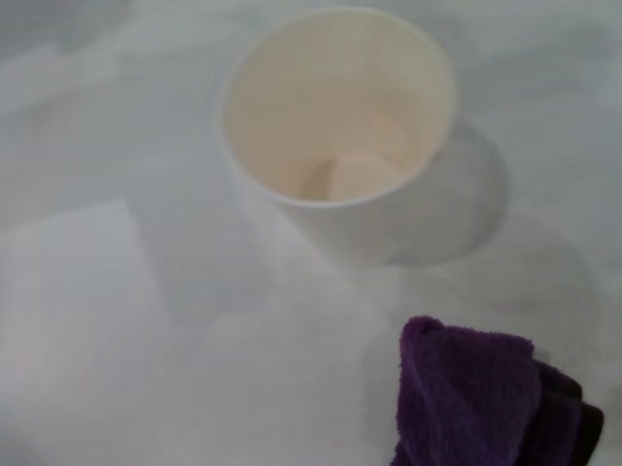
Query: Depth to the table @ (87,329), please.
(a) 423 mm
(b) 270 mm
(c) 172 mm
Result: (b) 270 mm
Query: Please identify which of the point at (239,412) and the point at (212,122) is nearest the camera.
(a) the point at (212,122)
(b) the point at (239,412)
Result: (b) the point at (239,412)
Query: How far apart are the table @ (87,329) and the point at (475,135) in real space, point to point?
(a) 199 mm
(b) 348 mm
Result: (a) 199 mm
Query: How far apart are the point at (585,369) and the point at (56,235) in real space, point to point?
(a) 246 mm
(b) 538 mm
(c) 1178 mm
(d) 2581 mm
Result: (a) 246 mm
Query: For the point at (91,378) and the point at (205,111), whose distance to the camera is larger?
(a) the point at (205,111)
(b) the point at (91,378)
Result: (a) the point at (205,111)
